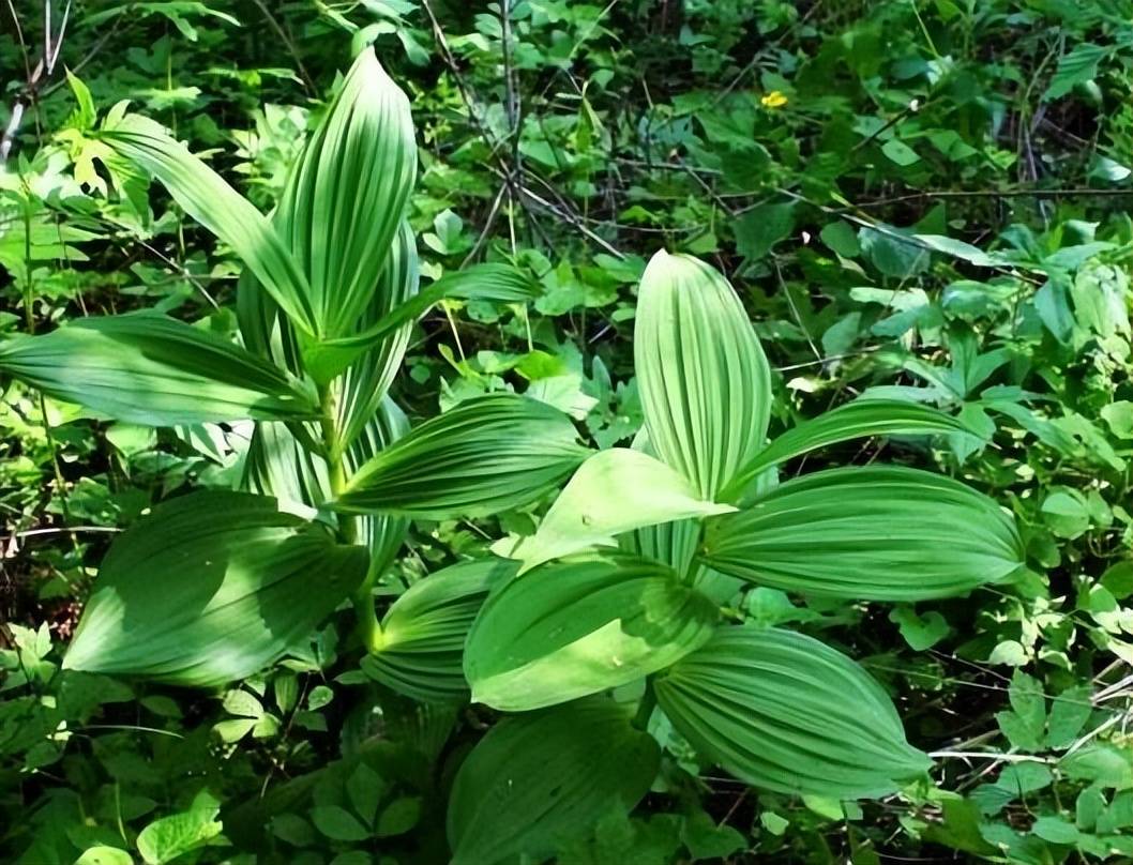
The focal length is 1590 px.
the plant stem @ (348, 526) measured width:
0.014 metres
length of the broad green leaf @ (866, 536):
0.199 metres
